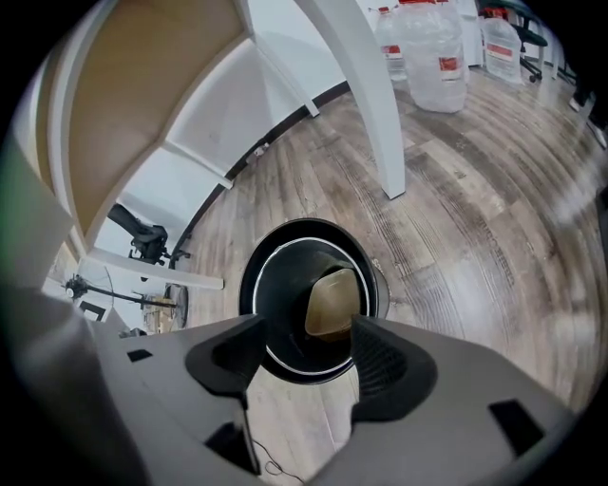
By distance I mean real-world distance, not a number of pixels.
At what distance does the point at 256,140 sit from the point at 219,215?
757mm

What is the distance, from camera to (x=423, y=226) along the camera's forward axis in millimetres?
352

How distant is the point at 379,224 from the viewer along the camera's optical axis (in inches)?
16.82

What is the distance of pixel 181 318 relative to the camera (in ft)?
3.54

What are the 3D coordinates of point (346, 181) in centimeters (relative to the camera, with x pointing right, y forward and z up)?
(16.1, 54.8, 25.8)

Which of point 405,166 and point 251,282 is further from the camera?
point 405,166

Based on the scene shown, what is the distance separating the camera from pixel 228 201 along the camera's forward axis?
119.2 cm

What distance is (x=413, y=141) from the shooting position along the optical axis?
431 mm

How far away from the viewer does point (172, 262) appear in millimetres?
1546

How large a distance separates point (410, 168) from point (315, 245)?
478 mm

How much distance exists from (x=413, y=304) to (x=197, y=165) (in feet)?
5.37

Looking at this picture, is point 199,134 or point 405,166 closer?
point 405,166

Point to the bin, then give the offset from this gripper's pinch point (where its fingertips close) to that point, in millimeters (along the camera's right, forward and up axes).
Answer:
(309, 225), offset (11, 119, 85)

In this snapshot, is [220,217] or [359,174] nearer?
[359,174]

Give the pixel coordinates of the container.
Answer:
(333, 303)

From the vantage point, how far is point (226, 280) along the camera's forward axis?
802mm

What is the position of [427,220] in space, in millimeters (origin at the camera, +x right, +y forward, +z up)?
(350, 349, 73)

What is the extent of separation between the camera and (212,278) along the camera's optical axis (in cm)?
74.6

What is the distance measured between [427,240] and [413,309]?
0.19 metres
